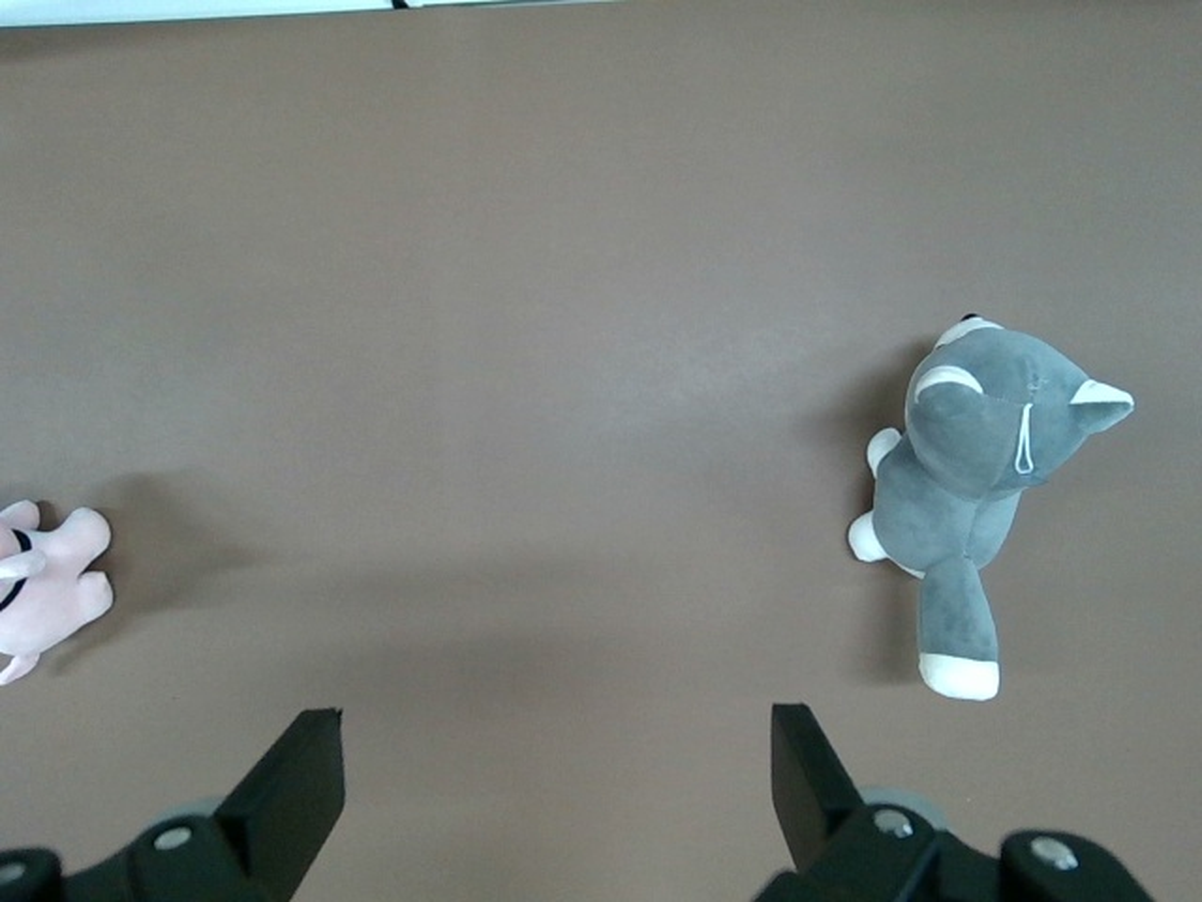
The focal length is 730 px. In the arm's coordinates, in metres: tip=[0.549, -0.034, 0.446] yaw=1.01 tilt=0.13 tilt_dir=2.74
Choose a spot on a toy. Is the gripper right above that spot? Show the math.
Toy: pixel (1000, 408)
Spot straight below the gripper: (599, 529)
Gap right in the image ~ 0.263 m
Gap up in the image ~ 0.087 m
Image right, in the arm's axes = (cos(yaw), sin(yaw)) = (cos(1.01), sin(1.01)) = (0.532, 0.847)
Image up, in the arm's axes = (-sin(yaw), cos(yaw)) = (-0.847, 0.532)
Move = gap right * image right + gap up * image up = 0.263 * (0.532, 0.847) + 0.087 * (-0.847, 0.532) = (0.066, 0.269) m
Goal = tip + move = (0.549, -0.034) + (0.066, 0.269) = (0.615, 0.235) m
Length of the move = sqrt(0.066**2 + 0.269**2) = 0.277 m
Lined up (within 0.02 m)? 0.277 >= 0.02, so no
